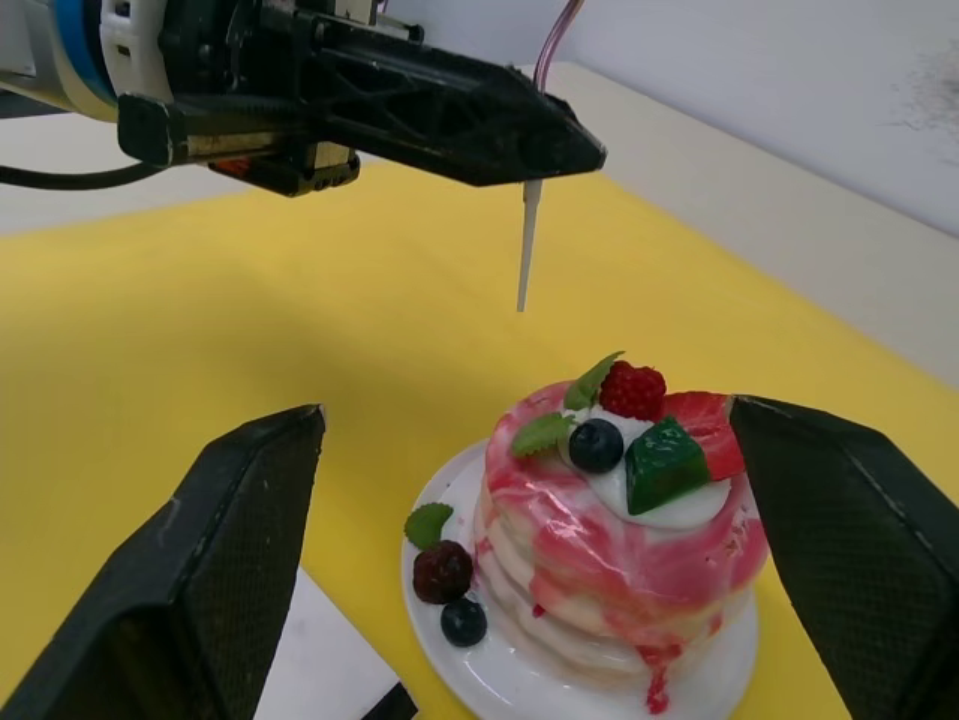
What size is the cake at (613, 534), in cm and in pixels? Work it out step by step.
Physical span ≈ 8.7 cm
Edge pixels: (557, 672), (670, 394)
Apparent span = √((670 − 557)² + (672 − 394)²) = 300 px
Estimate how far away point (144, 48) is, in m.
0.138
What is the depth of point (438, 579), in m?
0.183
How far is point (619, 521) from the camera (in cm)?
14.9
